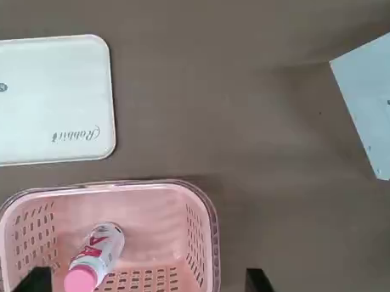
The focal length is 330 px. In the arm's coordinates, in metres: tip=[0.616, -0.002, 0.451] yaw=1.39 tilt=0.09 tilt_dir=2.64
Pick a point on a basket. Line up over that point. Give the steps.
Basket: pixel (202, 238)
Going straight down, the gripper lands at: (161, 182)
Error right in the picture: about 0.060 m
Error up in the picture: about -0.065 m
Picture right, in the arm's axes = (cos(yaw), sin(yaw)) = (cos(1.39), sin(1.39)) = (0.180, 0.984)
Picture up, in the arm's axes = (-sin(yaw), cos(yaw)) = (-0.984, 0.180)
Move = error right * picture right + error up * picture up = 0.060 * (0.180, 0.984) + (-0.065) * (-0.984, 0.180) = (0.075, 0.047) m
Goal = tip + move = (0.616, -0.002) + (0.075, 0.047) = (0.691, 0.045) m
Length of the move = sqrt(0.075^2 + 0.047^2) = 0.089 m
Already lined up (within 0.02 m)? 0.089 >= 0.02, so no
